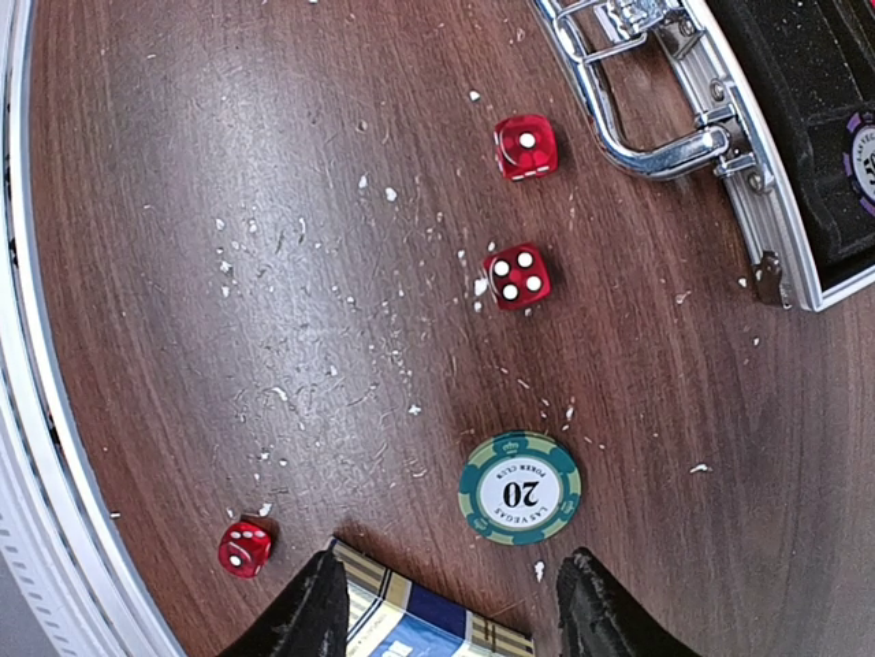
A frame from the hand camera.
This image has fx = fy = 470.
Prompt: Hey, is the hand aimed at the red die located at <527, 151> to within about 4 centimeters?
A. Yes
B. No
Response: B

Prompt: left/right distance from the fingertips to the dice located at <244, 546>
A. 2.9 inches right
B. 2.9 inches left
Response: B

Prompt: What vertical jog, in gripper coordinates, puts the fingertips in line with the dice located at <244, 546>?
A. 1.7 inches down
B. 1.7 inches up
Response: A

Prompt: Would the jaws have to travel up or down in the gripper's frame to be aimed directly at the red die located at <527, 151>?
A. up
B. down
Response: A

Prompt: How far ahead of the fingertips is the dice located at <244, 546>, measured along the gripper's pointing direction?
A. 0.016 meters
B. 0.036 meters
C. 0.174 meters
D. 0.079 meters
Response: B

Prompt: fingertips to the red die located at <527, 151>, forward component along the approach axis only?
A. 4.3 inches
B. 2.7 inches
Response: B

